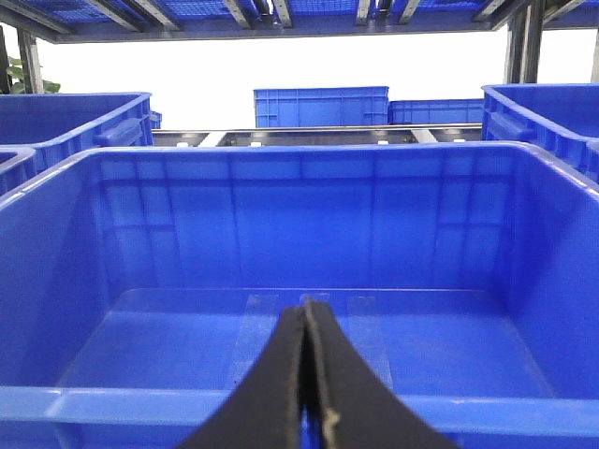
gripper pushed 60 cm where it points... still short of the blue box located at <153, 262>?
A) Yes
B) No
B
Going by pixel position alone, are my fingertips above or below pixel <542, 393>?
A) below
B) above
B
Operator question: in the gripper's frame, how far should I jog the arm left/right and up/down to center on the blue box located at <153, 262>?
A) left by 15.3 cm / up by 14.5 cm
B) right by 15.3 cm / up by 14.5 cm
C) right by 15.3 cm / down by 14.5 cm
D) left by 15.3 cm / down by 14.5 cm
D
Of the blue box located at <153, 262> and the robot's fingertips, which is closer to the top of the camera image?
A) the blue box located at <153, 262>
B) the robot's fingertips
A
